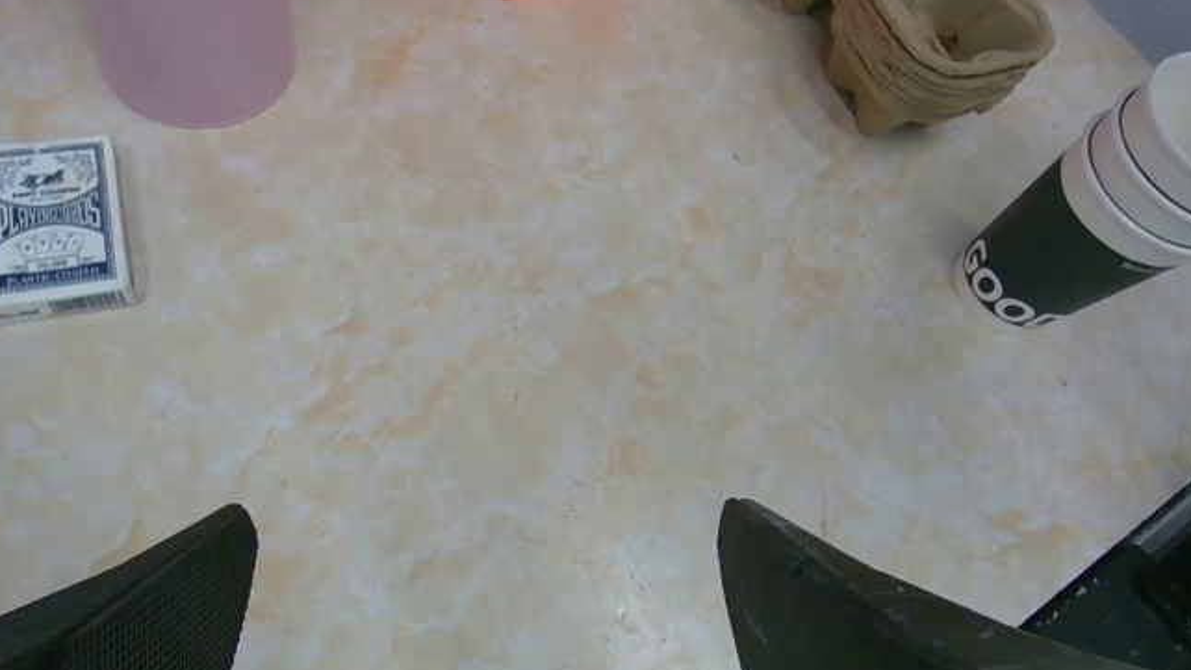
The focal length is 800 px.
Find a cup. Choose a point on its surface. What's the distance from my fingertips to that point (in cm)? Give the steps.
Where the fingertips would meet: pixel (486, 520), depth: about 14.9 cm
Cup: pixel (192, 26), depth: about 37.8 cm
Forward = object depth - fingertip depth = 37.8 - 14.9 = 22.9 cm
Right of the fingertips: about -14.0 cm
Down from the fingertips: about -20.4 cm
Distance = sqrt(forward^2 + right^2 + down^2) = sqrt(22.9^2 + (-14.0)^2 + (-20.4)^2) = 33.7 cm
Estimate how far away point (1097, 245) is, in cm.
39.6
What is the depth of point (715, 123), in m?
0.502
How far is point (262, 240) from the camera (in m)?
0.416
